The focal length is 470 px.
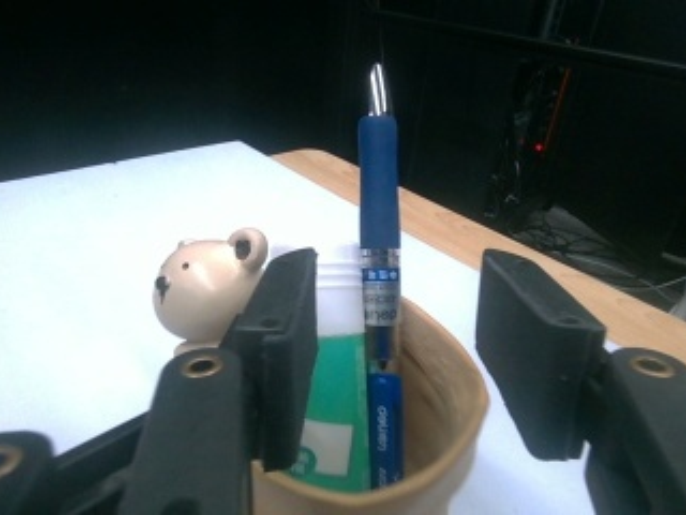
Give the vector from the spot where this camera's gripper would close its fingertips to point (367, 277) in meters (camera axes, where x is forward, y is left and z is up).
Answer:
(0.019, 0.004, 0.001)

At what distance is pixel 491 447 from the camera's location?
19.2 cm

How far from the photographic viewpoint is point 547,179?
1.887m

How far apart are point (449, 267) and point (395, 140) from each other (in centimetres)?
19.1

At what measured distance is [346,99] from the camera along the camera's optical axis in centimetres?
127.4

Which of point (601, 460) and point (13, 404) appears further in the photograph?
point (13, 404)

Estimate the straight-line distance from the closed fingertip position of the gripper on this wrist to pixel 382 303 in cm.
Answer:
1.9

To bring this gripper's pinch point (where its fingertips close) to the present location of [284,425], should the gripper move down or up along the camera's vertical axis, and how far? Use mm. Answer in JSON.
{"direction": "down", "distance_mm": 19}

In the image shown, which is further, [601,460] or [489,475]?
[489,475]

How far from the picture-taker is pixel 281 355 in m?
0.068

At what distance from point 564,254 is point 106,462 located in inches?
73.85

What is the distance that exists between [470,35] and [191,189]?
884mm

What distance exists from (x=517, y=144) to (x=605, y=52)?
0.888 m

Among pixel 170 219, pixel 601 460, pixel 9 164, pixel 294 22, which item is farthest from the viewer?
pixel 294 22

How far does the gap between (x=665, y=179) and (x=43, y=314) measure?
5.489 feet

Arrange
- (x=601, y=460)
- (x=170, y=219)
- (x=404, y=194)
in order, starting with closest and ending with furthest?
(x=601, y=460), (x=170, y=219), (x=404, y=194)

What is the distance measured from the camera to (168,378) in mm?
63

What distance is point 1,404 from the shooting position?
0.619 ft

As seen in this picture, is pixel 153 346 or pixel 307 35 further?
pixel 307 35

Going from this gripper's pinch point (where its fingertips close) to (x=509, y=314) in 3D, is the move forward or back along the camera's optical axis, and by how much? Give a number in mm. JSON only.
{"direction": "back", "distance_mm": 29}

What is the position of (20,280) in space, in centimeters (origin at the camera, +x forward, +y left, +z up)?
(25.7, 17.7, -1.2)

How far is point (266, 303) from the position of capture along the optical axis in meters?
0.078

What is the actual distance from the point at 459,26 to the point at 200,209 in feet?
3.025

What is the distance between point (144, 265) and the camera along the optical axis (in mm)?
281

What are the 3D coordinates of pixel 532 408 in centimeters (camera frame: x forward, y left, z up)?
(7.6, -3.1, -2.5)

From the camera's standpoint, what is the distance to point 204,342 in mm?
109

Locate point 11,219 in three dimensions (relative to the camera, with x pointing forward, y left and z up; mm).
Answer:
(309, 219, 25)
